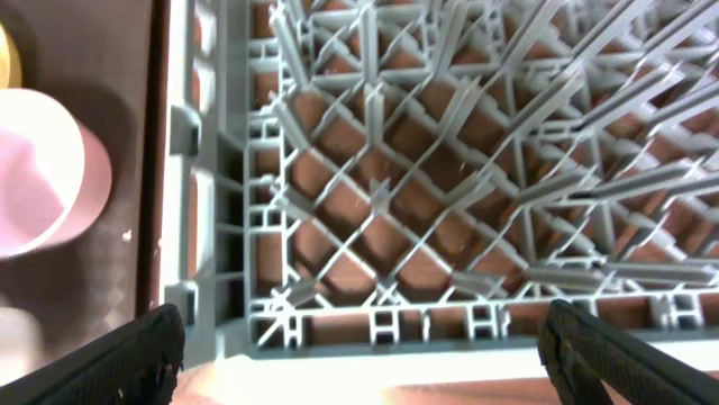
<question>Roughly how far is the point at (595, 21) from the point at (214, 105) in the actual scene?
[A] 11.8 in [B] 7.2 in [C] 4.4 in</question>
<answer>A</answer>
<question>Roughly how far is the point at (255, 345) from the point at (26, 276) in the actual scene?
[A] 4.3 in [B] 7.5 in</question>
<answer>B</answer>
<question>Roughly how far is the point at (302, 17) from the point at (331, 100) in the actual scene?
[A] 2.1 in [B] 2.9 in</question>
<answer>B</answer>
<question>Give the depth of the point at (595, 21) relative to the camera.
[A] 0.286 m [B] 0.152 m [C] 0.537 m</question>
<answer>A</answer>
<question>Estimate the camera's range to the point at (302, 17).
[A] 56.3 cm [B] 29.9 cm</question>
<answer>B</answer>
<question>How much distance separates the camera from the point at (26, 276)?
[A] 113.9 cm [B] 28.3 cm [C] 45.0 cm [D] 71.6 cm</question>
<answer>B</answer>
